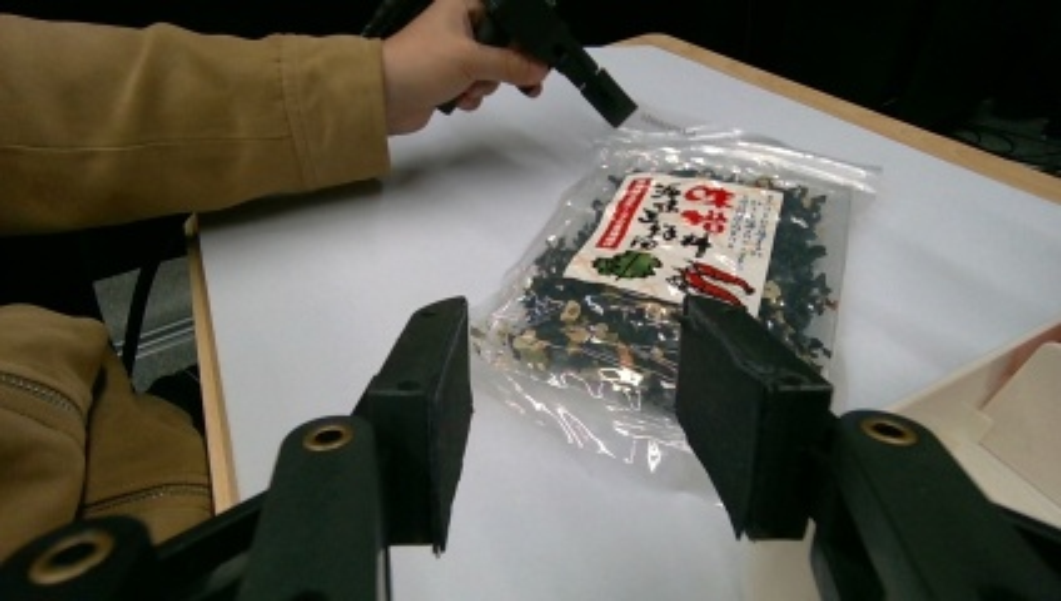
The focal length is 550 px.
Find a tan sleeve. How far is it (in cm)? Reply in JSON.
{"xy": [166, 118], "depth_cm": 33.6}
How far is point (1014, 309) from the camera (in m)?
0.290
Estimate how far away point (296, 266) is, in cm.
36.6
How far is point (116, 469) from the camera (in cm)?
28.1
